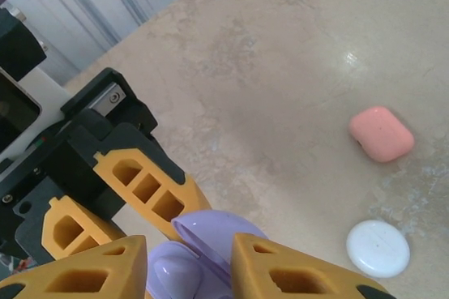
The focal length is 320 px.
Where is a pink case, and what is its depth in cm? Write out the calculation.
Position in the image: (381, 134)
Edges: (362, 111), (400, 156)
Apparent size = √((400 − 362)² + (156 − 111)²) = 59 px
Real size ≈ 6.0 cm
Depth = focal length × real size ÷ apparent size = 320 × 6.0 ÷ 59 = 32.5 cm
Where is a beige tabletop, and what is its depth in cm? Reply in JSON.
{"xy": [279, 46], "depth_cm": 46.6}
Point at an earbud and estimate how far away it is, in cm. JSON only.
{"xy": [180, 281], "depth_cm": 10.6}
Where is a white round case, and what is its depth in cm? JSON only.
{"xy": [378, 249], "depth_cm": 28.2}
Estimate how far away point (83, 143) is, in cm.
14.0
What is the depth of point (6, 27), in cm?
10.5
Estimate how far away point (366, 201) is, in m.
0.322
